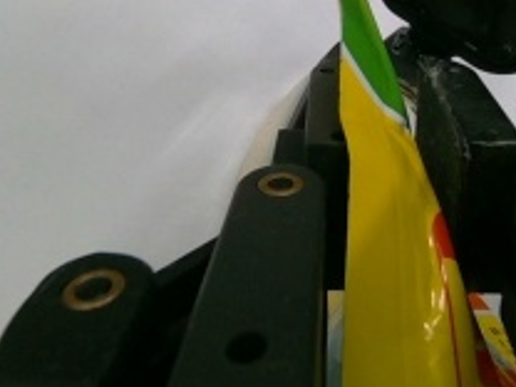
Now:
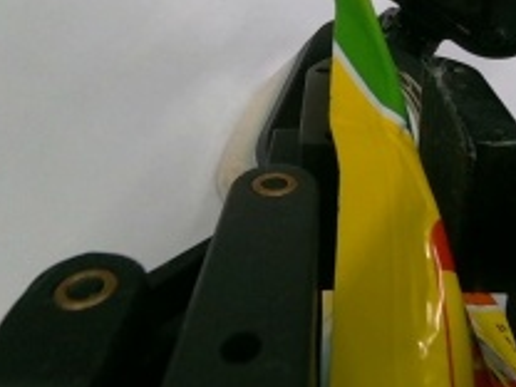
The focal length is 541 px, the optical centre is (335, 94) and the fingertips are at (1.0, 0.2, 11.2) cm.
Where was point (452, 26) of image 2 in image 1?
[461, 43]
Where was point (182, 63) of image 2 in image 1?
[201, 79]
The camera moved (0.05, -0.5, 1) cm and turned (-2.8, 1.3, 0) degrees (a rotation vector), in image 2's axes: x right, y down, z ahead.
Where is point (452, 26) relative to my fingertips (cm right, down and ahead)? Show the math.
Same point in image 1: (461, 43)
Lens distortion: small
Corrected for the turn = (461, 43) rotated by (2.8, -1.3, 0) degrees = (449, 17)
Disparity in y = 17 - 26 = -9 px, too small to triangulate
Estimated depth ≈ 21.4 cm
Right of the camera = (x - centre x) · depth / focal length = (452 - 335) · 21.4 / 541 = 4.6 cm
Down from the camera = (y - centre y) · depth / focal length = (26 - 94) · 21.4 / 541 = -2.7 cm
Offset = (right, down, depth) - fingertips = (4.6, -2.7, 21.4) - (1.0, 0.2, 11.2) = (3.6, -2.9, 10.2) cm
If I closed now, would that point be between the fingertips? no
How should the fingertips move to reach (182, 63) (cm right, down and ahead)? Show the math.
Same point in image 1: (201, 79)
Lens distortion: small, but the point shifts too little to triangulate reliably
Estimated depth ≈ 26.3 cm
Right of the camera = (x - centre x) · depth / focal length = (182 - 335) · 26.3 / 541 = -7.4 cm
Down from the camera = (y - centre y) · depth / focal length = (63 - 94) · 26.3 / 541 = -1.5 cm
Offset = (right, down, depth) - fingertips = (-7.4, -1.5, 26.3) - (1.0, 0.2, 11.2) = (-8.4, -1.7, 15.1) cm
If I closed now, would that point be between the fingertips? no
